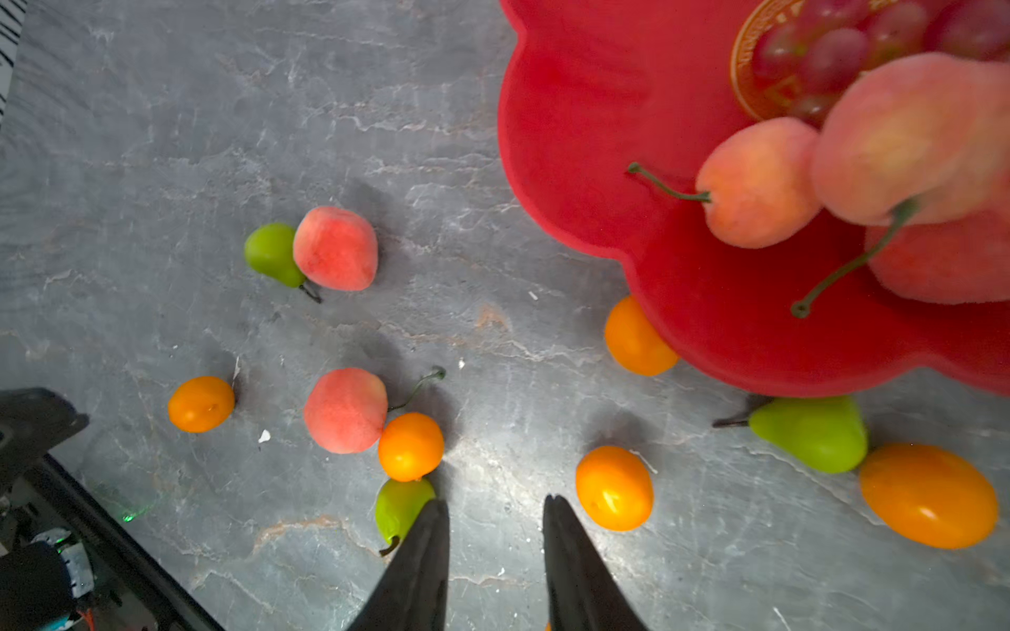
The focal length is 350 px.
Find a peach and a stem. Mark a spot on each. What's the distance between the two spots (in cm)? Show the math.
Peach: at (334, 237), depth ≈ 17.6 cm
Stem: at (906, 209), depth ≈ 9.0 cm
Difference in the image plane ≈ 18.5 cm
Depth difference = 17.6 - 9.0 = 8.6 cm
Total distance = √(difference in the image plane² + depth difference²) = √(18.5² + 8.6²) = 20.4 cm
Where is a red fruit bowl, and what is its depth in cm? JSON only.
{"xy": [615, 90], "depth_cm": 15.9}
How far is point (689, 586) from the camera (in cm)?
16.5
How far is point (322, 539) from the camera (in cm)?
22.3
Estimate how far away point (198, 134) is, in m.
0.245
